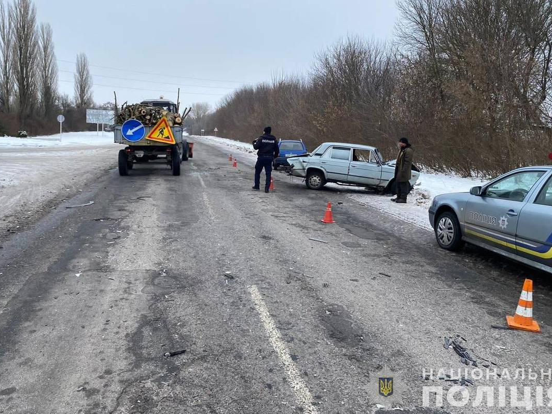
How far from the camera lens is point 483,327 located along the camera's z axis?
4356 millimetres

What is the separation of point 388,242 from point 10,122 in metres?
53.8

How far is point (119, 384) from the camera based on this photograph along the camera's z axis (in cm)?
314

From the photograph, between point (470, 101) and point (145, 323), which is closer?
point (145, 323)

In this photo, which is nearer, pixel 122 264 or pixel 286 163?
pixel 122 264

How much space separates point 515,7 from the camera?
1710cm

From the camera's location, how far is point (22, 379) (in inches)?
124

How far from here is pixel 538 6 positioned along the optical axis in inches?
656

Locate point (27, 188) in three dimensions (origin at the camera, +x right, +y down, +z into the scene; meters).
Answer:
(-7.18, -0.53, 12.25)

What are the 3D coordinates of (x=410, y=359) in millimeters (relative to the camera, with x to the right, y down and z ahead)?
(1132, 1282, 3664)

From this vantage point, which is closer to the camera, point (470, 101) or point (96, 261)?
point (96, 261)

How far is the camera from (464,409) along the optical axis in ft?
9.99

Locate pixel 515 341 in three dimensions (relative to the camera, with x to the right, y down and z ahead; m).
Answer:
(2.23, 1.25, 4.08)

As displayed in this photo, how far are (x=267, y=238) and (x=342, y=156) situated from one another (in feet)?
25.8

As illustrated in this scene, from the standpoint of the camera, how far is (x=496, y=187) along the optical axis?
654cm

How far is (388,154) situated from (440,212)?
1668 cm

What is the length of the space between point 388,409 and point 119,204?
8.74 meters

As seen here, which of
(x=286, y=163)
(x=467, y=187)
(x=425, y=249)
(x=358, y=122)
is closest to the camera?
(x=425, y=249)

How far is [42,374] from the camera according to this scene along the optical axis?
3.23 meters

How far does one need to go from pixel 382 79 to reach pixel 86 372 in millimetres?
29121

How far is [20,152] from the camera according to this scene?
1065 inches

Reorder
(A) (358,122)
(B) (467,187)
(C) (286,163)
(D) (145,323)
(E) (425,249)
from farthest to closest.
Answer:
(A) (358,122) > (C) (286,163) > (B) (467,187) > (E) (425,249) > (D) (145,323)

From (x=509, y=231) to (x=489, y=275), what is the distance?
69 centimetres
